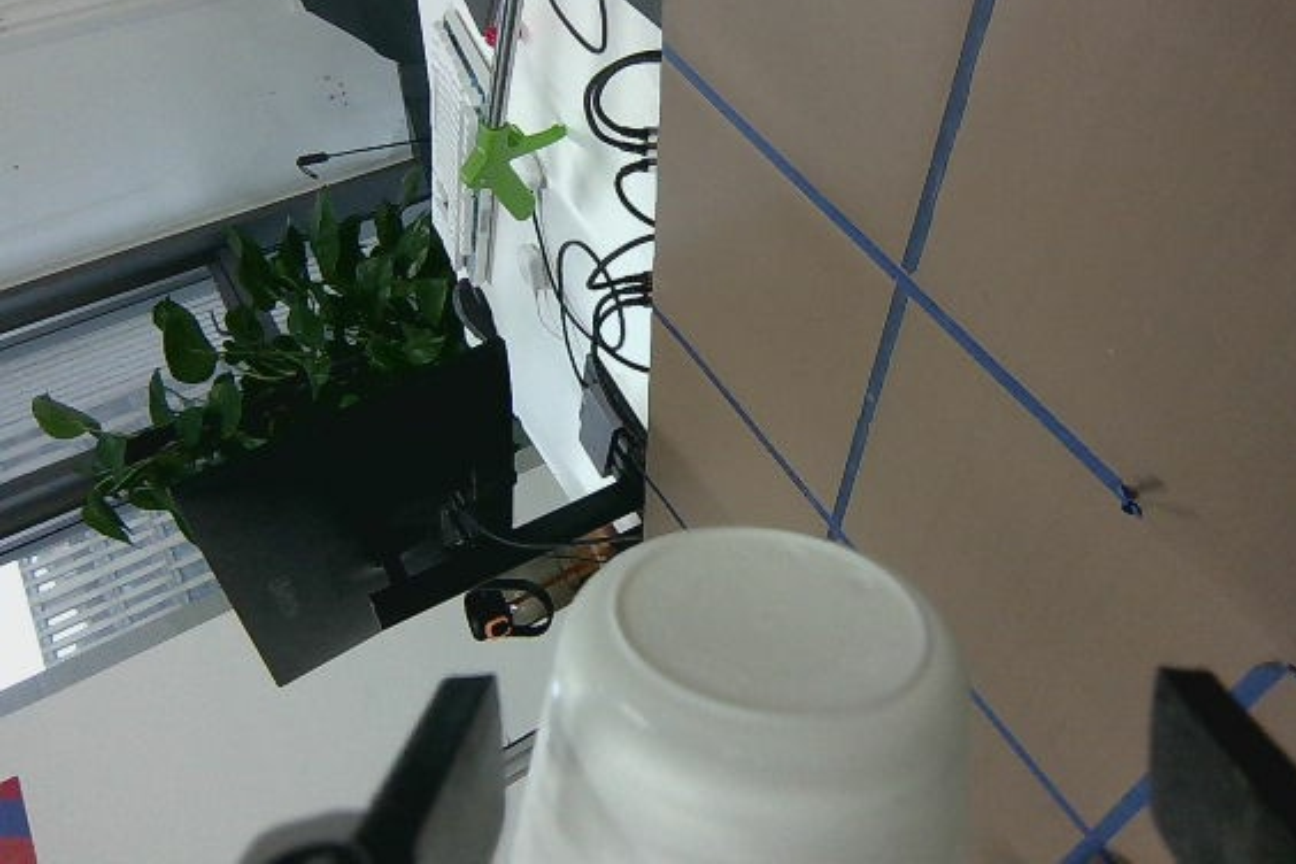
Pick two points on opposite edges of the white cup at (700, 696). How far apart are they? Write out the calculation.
Physical span: about 5.7 cm
Endpoints: (550, 696), (966, 696)
Apparent span = 966 - 550 = 416 px
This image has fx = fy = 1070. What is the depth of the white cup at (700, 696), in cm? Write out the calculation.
Distance = focal length * physical span / apparent span = 1070 * 5.7 / 416 = 14.7 cm
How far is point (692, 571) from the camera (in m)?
0.15
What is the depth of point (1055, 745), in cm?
60.4
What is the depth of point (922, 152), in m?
0.51
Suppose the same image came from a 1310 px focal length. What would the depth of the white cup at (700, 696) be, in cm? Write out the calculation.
Distance = focal length * physical span / apparent span = 1310 * 5.7 / 416 = 17.9 cm
